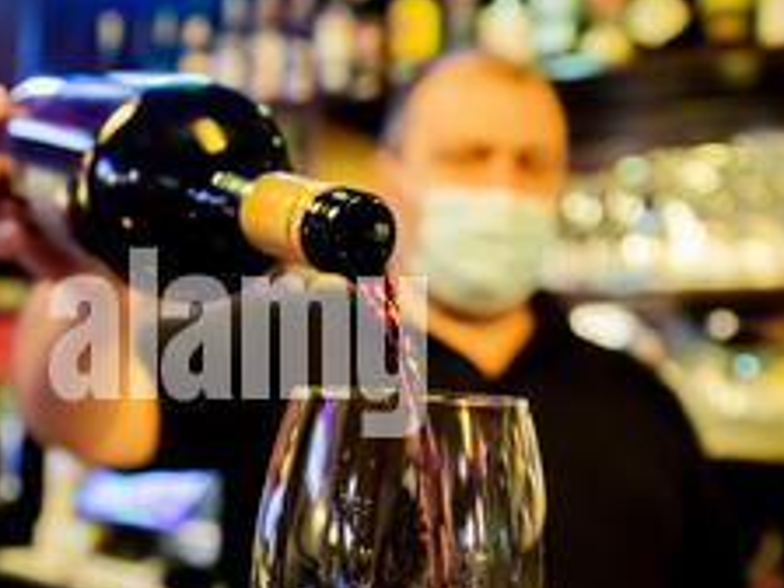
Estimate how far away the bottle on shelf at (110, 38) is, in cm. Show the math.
Edges: (110, 8), (110, 69)
True span ≈ 18.5 cm
Span in pixels = 69 − 8 = 61 px
Focal length ≈ 1100 px
Depth = focal length × true span / span in pixels = 1100 × 18.5 / 61 = 333.6 cm
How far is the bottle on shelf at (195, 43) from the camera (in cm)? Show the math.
Edges: (198, 13), (193, 73)
True span ≈ 16.2 cm
Span in pixels = √((198 − 193)² + (73 − 13)²) = 60 px
Depth = focal length × true span / span in pixels = 1100 × 16.2 / 60 = 297.0 cm
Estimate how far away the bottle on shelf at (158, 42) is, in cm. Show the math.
Edges: (169, 6), (154, 70)
True span ≈ 18.9 cm
Span in pixels = √((169 − 154)² + (70 − 6)²) = 66 px
Depth = focal length × true span / span in pixels = 1100 × 18.9 / 66 = 315.0 cm
